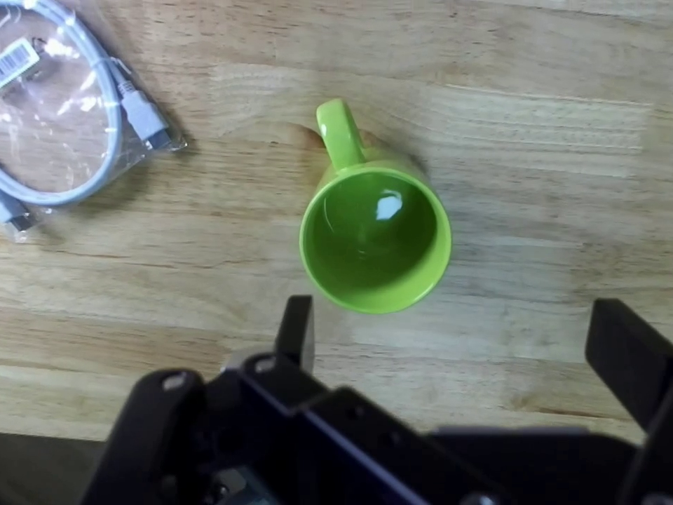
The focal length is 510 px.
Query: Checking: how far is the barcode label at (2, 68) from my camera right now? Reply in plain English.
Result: Along the camera's viewing axis, the barcode label at (2, 68) is 34.7 cm out.
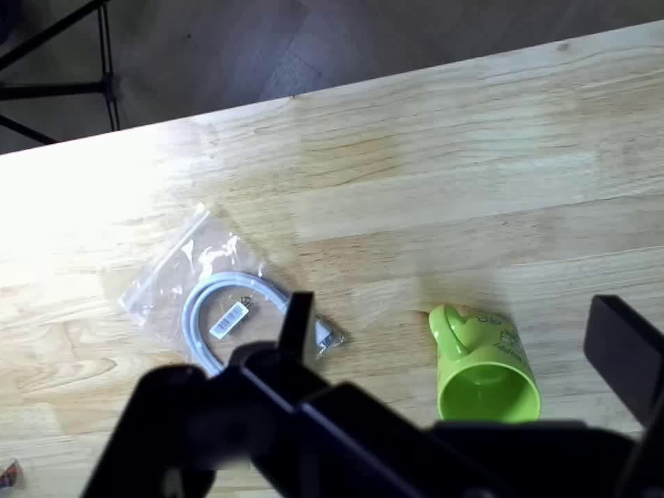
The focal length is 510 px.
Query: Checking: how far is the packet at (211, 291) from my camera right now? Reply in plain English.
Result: Along the camera's viewing axis, the packet at (211, 291) is 53.1 cm out.
